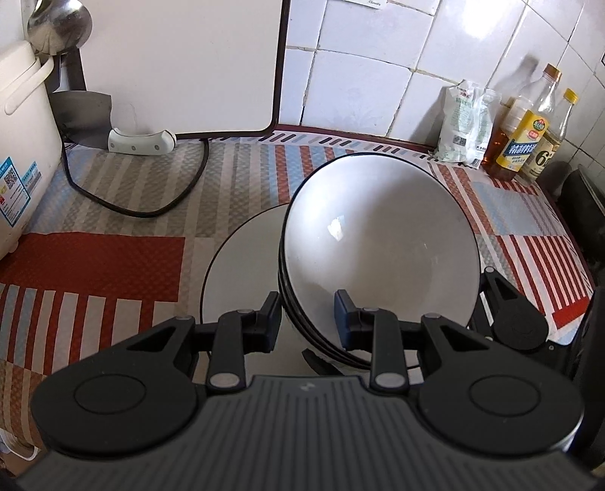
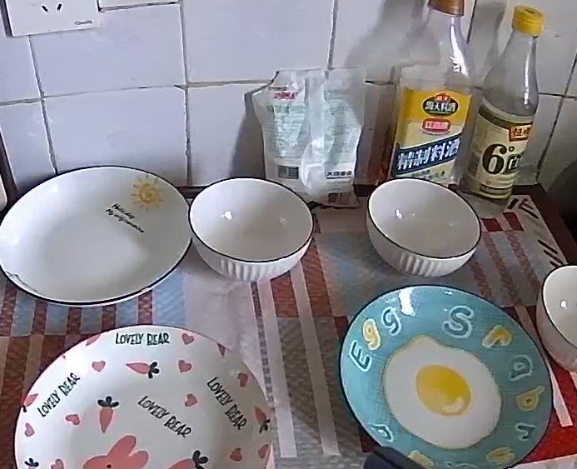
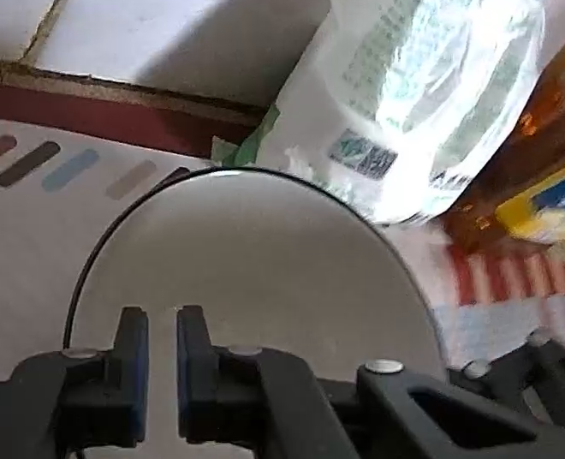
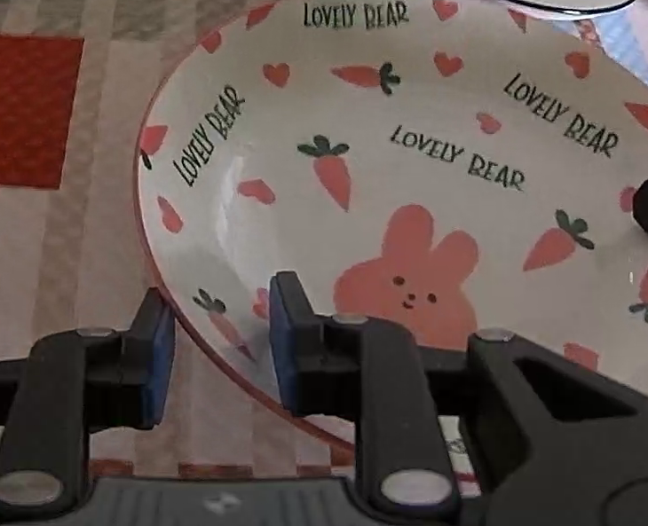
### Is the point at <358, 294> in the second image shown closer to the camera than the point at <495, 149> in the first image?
Nope.

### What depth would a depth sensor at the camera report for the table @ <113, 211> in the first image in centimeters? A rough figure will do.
27 cm.

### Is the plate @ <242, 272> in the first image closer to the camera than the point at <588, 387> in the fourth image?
Nope.

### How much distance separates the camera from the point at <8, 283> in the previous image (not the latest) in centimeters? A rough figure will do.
18 cm.

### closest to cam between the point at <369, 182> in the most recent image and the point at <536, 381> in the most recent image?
The point at <536, 381> in the most recent image.

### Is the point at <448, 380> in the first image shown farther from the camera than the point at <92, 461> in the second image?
Nope.

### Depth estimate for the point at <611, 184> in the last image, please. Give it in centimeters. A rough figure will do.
22 cm.

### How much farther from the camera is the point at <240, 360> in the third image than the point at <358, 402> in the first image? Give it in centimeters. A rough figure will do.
5 cm.

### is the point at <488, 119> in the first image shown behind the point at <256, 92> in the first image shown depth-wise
Yep.

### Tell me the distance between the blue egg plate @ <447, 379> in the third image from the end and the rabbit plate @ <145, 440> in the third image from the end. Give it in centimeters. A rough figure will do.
27 cm.

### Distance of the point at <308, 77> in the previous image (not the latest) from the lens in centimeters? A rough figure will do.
22 cm.

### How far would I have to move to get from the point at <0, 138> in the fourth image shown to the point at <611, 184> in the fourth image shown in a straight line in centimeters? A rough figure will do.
22 cm.

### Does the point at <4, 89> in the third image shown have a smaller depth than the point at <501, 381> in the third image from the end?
Yep.

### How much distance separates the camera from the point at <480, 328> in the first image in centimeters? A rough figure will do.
15 cm.

